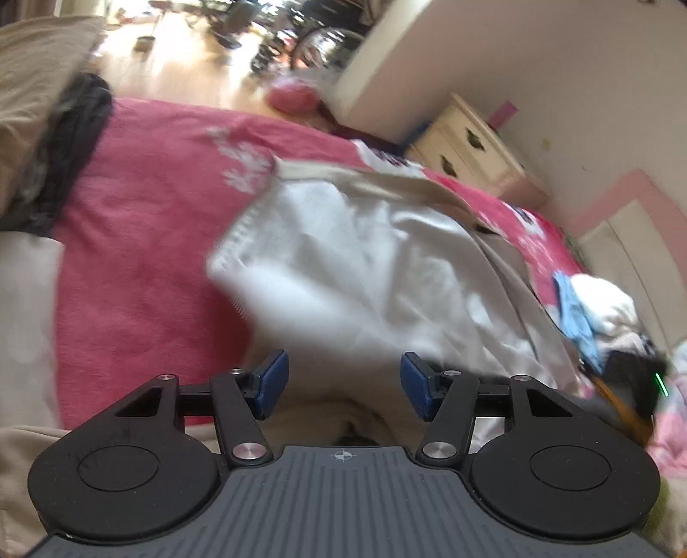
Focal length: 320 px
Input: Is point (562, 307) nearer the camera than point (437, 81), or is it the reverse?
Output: Point (562, 307)
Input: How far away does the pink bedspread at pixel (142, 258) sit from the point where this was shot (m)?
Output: 0.248 m
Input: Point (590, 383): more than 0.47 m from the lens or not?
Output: Yep
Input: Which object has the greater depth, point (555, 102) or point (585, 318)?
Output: Point (555, 102)
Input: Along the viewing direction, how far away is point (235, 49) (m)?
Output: 1.586 m
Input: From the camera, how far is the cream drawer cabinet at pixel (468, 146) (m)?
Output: 1.288 m
